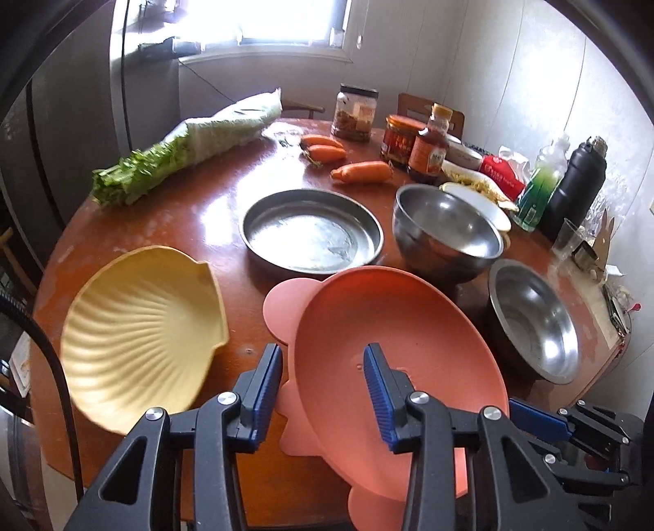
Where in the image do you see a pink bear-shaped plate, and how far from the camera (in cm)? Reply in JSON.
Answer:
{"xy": [392, 351], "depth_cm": 15.6}

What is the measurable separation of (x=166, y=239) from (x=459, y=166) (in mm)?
559

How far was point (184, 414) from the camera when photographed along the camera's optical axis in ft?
0.227

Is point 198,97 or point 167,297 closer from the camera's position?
point 167,297

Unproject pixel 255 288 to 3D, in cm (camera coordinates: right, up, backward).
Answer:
(-5.7, -0.3, -20.1)

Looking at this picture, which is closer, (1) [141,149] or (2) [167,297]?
(2) [167,297]

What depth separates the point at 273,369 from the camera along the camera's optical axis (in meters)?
0.100

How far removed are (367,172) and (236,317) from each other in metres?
0.281

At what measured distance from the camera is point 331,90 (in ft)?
3.456

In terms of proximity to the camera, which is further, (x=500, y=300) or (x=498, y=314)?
(x=500, y=300)

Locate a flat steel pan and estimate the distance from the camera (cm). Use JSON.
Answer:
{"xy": [310, 233], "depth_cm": 25.8}

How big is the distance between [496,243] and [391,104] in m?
1.400

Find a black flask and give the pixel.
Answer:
[576,188]

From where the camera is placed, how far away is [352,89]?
43.5 cm

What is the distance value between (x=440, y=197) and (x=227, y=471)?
28.6 centimetres

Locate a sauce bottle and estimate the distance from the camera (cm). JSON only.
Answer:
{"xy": [429, 147], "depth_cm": 35.1}

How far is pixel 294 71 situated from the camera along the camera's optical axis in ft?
3.077

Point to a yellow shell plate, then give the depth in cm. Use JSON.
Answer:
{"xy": [138, 326], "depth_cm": 14.8}

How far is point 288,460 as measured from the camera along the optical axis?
121 mm

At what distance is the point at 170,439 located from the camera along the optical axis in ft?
0.194

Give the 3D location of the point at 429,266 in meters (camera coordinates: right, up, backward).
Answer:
(0.089, 0.016, -0.200)

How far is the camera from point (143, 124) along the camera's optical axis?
0.625 meters

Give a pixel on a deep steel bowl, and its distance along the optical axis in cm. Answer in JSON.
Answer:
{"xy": [445, 228], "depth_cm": 23.8}
